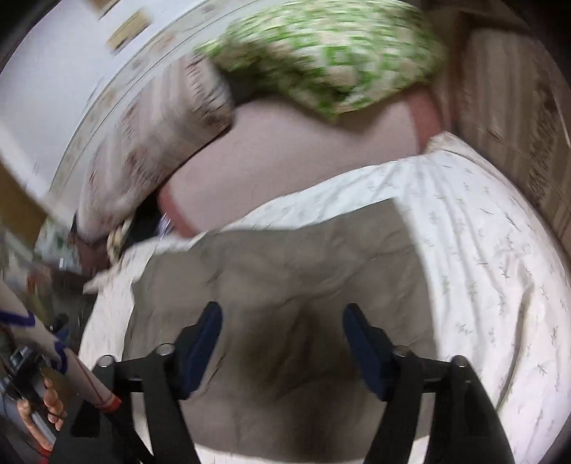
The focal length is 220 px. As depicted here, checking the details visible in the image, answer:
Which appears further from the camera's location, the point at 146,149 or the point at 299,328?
the point at 146,149

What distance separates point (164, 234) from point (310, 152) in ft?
1.75

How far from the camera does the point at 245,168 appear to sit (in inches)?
19.67

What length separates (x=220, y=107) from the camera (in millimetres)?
431

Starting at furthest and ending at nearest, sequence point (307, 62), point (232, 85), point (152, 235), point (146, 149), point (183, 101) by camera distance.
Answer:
point (152, 235) > point (232, 85) > point (146, 149) > point (183, 101) > point (307, 62)

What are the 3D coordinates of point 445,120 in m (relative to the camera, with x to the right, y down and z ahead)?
(0.402, -0.290, 0.400)

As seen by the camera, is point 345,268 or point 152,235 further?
point 152,235

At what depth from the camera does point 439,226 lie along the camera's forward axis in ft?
0.99

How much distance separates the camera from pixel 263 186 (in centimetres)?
51.9

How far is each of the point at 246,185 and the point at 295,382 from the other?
0.43m

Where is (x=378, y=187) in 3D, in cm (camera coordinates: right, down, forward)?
(18.8, -9.2, 41.6)

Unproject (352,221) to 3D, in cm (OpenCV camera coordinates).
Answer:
(8.7, -1.4, 27.9)

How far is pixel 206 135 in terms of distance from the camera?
0.48 metres

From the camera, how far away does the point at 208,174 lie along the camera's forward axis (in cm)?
52.1

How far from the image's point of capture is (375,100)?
339 mm

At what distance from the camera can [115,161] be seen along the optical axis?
0.50 m

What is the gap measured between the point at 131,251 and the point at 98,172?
31.8 cm

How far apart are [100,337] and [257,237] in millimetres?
748

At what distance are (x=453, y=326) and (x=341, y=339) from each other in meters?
0.16

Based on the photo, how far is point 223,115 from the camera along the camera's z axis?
0.45m

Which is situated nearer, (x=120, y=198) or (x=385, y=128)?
(x=385, y=128)

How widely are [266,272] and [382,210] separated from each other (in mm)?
173

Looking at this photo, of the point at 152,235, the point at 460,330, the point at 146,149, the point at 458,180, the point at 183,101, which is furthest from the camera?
the point at 152,235
